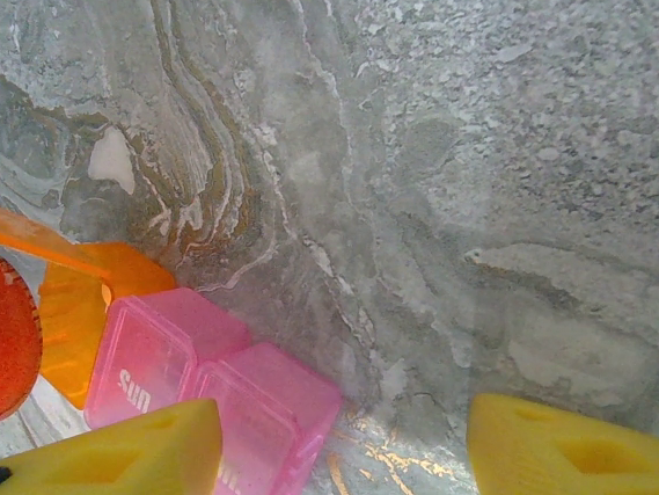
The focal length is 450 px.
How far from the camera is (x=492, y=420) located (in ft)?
0.264

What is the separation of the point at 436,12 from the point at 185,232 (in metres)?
0.084

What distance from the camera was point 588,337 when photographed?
0.083 meters

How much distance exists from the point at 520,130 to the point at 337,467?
0.087 meters

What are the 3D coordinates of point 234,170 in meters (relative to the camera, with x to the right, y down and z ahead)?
(-0.025, -0.020, 0.118)

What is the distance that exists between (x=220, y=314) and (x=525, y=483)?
8.0cm

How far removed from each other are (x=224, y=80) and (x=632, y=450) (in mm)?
115

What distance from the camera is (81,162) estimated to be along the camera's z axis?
14.5cm

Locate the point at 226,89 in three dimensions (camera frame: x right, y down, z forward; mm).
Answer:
(-26, -41, 117)

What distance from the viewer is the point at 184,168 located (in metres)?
0.125

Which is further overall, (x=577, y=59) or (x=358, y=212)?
(x=358, y=212)

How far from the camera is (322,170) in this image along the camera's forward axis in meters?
0.106

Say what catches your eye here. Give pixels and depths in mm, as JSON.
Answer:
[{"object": "containers", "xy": [154, 354], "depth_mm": 104}]

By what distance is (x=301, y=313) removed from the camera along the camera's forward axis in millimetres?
112

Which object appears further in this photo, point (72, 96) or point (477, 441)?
point (72, 96)

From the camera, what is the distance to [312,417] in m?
0.097

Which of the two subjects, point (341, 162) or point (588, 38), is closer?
point (588, 38)

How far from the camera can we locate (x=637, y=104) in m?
0.076
